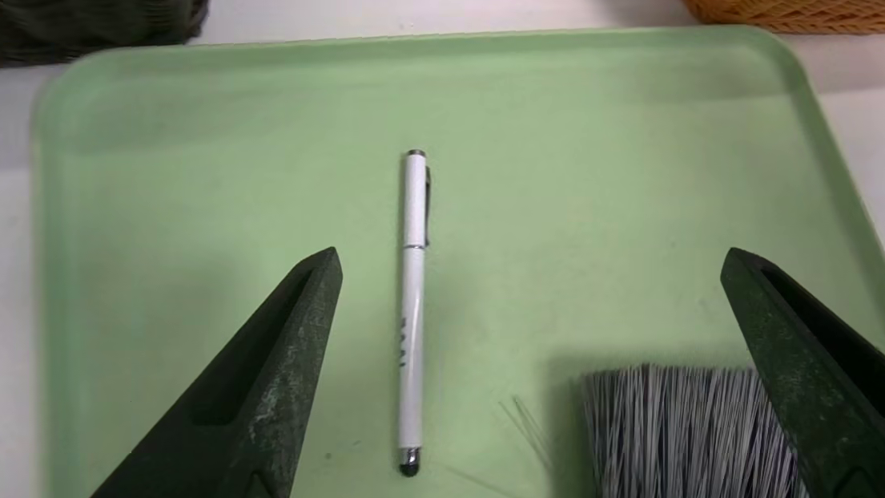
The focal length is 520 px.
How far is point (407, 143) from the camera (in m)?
0.244
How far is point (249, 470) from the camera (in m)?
0.072
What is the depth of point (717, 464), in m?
0.196
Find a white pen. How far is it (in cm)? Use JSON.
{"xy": [416, 172], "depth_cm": 23.5}
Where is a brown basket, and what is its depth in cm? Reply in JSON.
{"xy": [787, 16], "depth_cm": 30.7}
